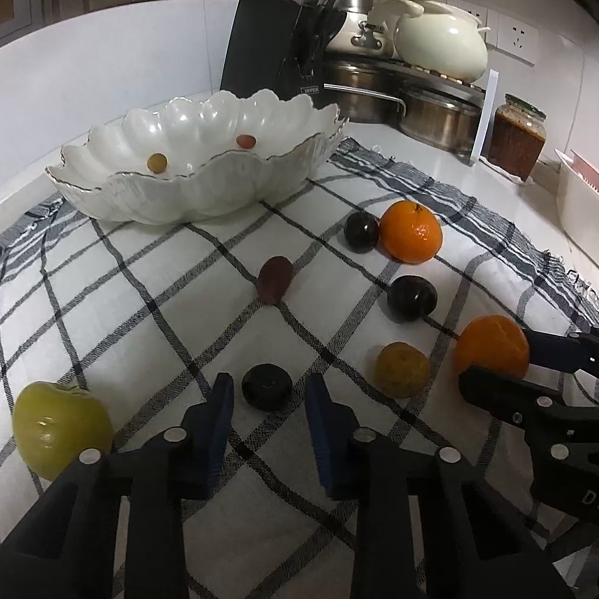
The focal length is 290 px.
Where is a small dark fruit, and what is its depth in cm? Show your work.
Position in the image: (266, 386)
Endpoints: (243, 375), (290, 399)
Size in pixels = sqrt((290 - 243)**2 + (399 - 375)**2) = 53 px
True size ~ 2.3 cm
Depth = focal length * true size / size in pixels = 290 * 2.3 / 53 = 12.6 cm
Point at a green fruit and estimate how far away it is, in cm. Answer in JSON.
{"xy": [61, 428], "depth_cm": 8.1}
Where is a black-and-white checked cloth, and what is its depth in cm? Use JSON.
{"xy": [94, 289], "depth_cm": 17.8}
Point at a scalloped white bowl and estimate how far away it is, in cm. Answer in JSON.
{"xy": [197, 176], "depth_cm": 14.6}
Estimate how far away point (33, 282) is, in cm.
18.7
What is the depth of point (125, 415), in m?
0.124
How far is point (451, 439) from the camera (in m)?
0.109
